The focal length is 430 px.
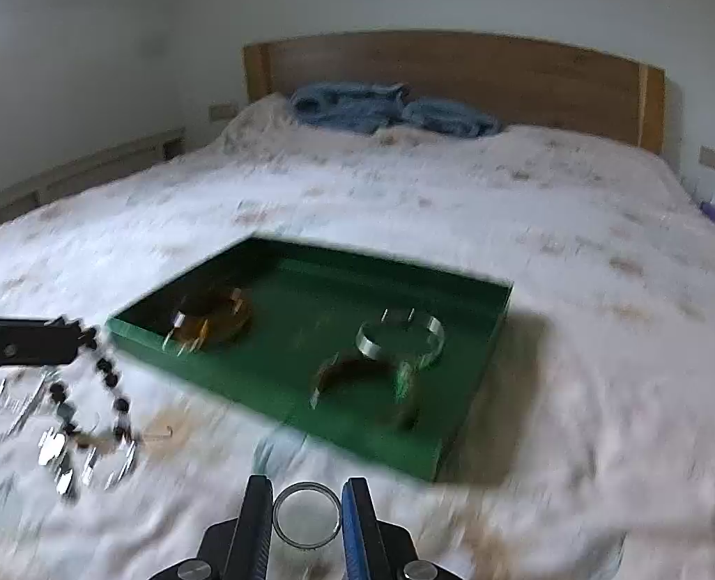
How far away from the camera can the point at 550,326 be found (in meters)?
0.370

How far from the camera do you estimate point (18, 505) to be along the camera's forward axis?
0.189 metres

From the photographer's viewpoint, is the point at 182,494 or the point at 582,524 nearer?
the point at 582,524

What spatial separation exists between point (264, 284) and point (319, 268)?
0.207ft

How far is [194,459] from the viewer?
235 mm

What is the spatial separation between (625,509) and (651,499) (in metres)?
0.024

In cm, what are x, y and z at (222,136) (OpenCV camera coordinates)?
(-48.9, -60.5, 152.1)

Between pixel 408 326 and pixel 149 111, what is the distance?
6.737 ft

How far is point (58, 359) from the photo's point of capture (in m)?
0.152

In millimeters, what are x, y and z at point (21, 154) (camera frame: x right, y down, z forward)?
(-1217, -598, 1209)

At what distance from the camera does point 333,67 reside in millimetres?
1739

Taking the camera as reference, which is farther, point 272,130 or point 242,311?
point 272,130

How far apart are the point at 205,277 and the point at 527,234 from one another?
1.461ft

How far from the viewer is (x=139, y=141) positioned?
183.4 centimetres

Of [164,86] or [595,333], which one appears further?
[164,86]

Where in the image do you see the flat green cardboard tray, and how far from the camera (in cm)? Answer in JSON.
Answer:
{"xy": [434, 413], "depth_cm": 27.7}

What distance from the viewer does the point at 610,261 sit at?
1.735 feet

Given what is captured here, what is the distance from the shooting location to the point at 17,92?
3.662 feet
